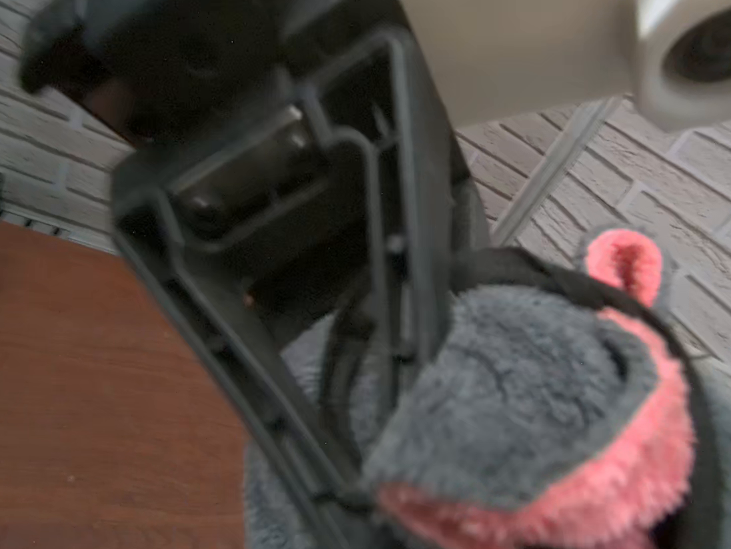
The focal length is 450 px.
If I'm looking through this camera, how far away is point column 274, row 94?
92 mm.
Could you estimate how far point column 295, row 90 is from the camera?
91 mm.
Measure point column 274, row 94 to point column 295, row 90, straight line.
4 mm.
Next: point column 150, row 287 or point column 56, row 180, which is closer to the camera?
Point column 150, row 287.
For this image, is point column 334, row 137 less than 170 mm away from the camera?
Yes.
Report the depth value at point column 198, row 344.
90 mm.
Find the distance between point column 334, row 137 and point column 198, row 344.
45 mm.
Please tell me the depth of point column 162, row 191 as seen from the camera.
95 mm.
